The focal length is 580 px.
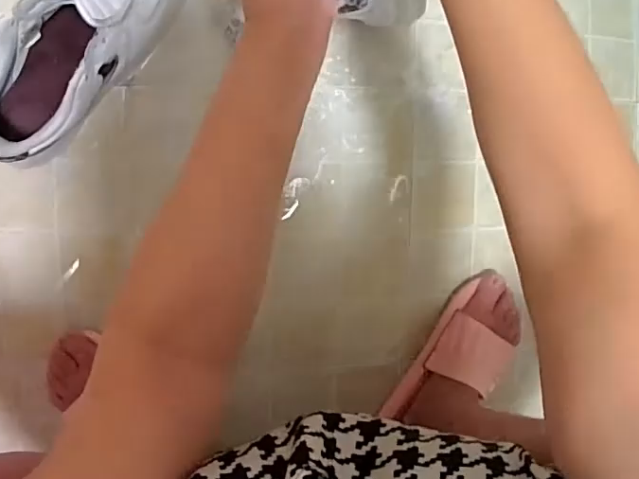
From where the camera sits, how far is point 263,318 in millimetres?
613

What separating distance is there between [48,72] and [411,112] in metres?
0.373

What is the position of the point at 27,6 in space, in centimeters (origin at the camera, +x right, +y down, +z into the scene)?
(-22.9, -17.5, 38.5)

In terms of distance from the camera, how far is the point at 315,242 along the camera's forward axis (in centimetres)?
60.0

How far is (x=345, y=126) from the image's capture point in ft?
1.920

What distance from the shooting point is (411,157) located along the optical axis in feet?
1.996

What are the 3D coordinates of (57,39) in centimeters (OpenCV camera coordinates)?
(-24.3, -17.9, 47.3)

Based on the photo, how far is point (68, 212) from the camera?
56.0cm

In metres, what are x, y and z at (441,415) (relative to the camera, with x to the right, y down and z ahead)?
(0.128, 0.188, 0.585)

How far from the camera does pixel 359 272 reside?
61.3cm

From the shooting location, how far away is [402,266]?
628 millimetres

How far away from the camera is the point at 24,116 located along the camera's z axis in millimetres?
482

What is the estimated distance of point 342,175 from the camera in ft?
1.937
